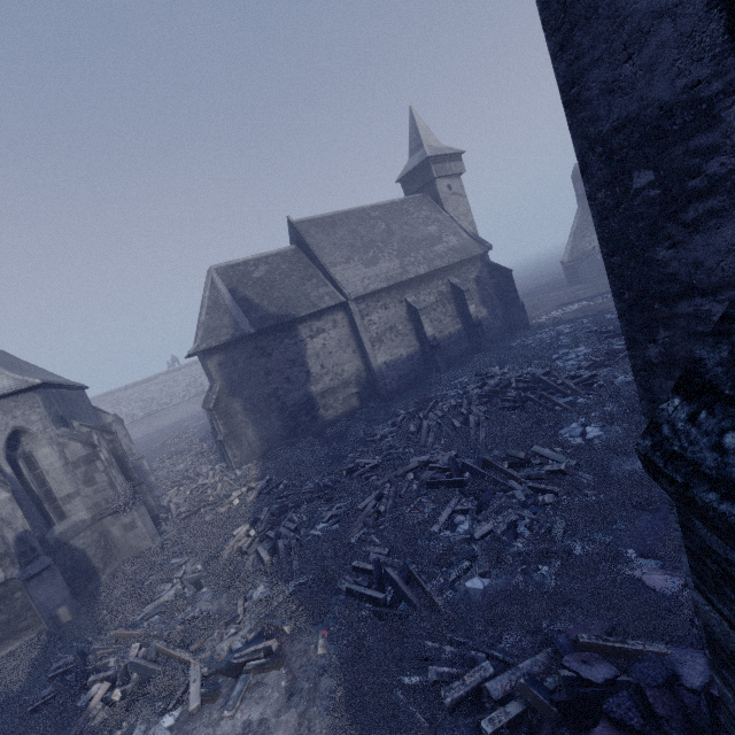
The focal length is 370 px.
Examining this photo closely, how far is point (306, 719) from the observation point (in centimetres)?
604

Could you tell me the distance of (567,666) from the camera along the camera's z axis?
4.82m

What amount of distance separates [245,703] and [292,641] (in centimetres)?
128

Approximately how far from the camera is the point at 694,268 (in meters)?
3.56

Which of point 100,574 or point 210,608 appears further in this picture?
point 100,574

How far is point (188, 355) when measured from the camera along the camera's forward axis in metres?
21.5

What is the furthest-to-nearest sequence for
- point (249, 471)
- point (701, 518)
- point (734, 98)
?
point (249, 471) > point (734, 98) > point (701, 518)

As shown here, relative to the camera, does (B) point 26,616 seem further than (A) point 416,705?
Yes

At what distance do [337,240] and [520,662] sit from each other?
23.9 metres

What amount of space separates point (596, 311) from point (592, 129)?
2653 centimetres

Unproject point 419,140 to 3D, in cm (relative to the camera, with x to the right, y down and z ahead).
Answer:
(428, -1859, 3012)

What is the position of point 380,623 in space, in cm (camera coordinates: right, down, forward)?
(25, 483, 695)

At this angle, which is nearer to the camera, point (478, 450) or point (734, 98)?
point (734, 98)

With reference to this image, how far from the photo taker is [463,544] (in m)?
8.54

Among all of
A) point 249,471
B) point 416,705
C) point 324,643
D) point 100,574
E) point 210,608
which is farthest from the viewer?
point 249,471

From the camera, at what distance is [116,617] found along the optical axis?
1121 cm

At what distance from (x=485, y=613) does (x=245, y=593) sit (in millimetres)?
6406

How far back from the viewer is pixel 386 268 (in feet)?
81.0

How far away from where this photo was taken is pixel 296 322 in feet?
70.4

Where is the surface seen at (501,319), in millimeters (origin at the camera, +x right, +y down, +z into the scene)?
(10620, -3783, 29172)

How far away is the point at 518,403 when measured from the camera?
14.5m

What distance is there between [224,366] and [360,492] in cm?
1233

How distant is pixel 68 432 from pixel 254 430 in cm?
906
